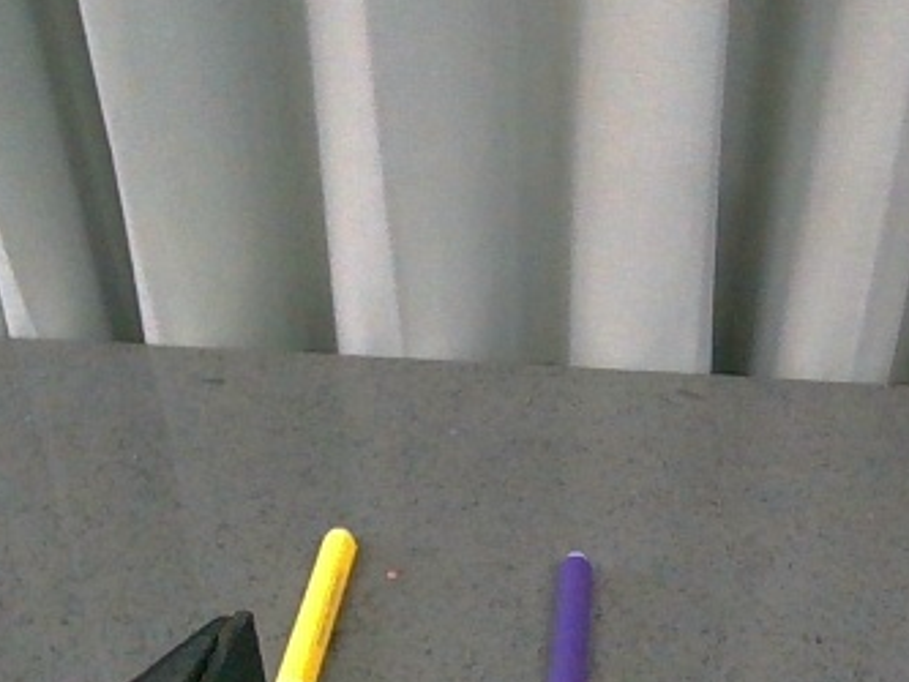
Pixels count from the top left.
Q: After a vertical flip of this frame, where would the yellow marker at <298, 675> appear: left or right?
1: left 2: right
A: 1
Q: If the hand sits mid-frame, which side of it, left or right, has less room to spare because of the yellow marker at <298, 675>?
1: left 2: right
A: 1
